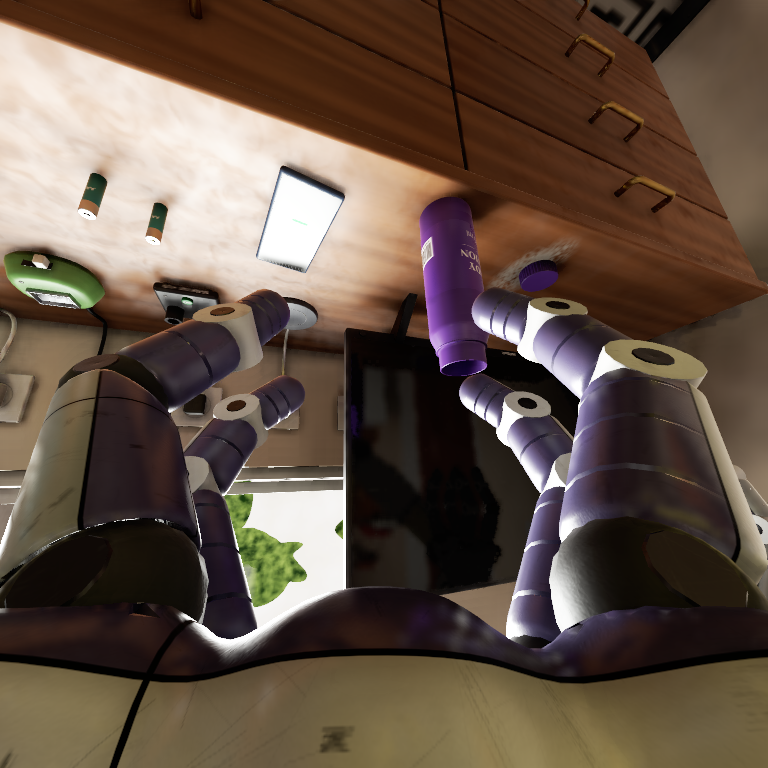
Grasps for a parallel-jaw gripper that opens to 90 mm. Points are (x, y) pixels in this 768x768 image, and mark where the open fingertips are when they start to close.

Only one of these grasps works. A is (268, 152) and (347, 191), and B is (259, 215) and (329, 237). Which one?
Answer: B

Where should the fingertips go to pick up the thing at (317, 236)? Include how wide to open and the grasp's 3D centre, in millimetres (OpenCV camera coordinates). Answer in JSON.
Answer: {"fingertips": [[258, 212], [329, 239]], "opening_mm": 90, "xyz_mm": [-111, -199, 391]}

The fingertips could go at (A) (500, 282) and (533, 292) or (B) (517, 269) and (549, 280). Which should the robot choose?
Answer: B

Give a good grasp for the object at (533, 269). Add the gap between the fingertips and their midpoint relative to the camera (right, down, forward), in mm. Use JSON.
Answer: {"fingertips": [[512, 281], [564, 263]], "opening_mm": 75, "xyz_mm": [244, -176, 491]}

